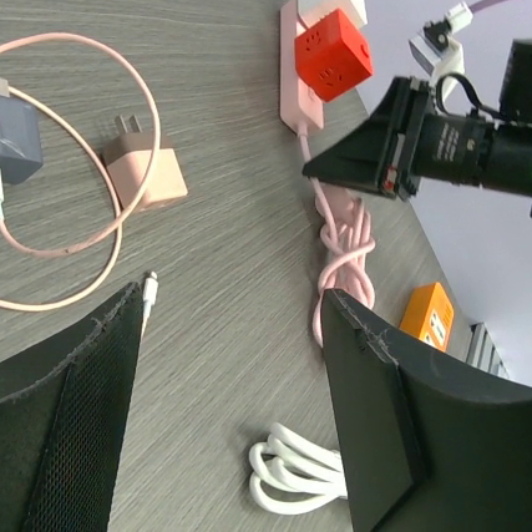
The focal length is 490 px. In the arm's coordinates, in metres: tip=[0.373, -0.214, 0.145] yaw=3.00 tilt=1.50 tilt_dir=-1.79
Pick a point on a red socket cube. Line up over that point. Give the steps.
Red socket cube: at (333, 51)
Spot straight below the gripper: (33, 385)
Offset right in the image ≈ 0.191 m
Offset up in the image ≈ 0.360 m
Image right, in the arm's axes = (cos(yaw), sin(yaw)) = (cos(3.00), sin(3.00)) = (-0.990, 0.141)
Image up, in the arm's axes = (-sin(yaw), cos(yaw)) = (-0.141, -0.990)
Move = offset right × image right + offset up × image up = 0.191 × (-0.990, 0.141) + 0.360 × (-0.141, -0.990) = (-0.240, -0.329) m
Goal = tip + move = (0.373, -0.214) + (-0.240, -0.329) = (0.133, -0.543) m
Distance to move = √((-0.240)² + (-0.329)²) = 0.407 m
Lined up before the move (within 0.02 m)? 0.407 ≥ 0.02, so no
